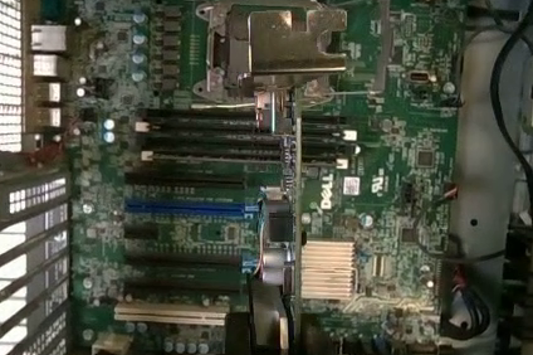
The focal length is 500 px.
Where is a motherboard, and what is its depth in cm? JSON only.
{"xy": [187, 14], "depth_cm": 35.7}
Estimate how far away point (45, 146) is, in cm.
35.0
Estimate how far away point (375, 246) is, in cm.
36.9
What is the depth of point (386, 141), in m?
0.36
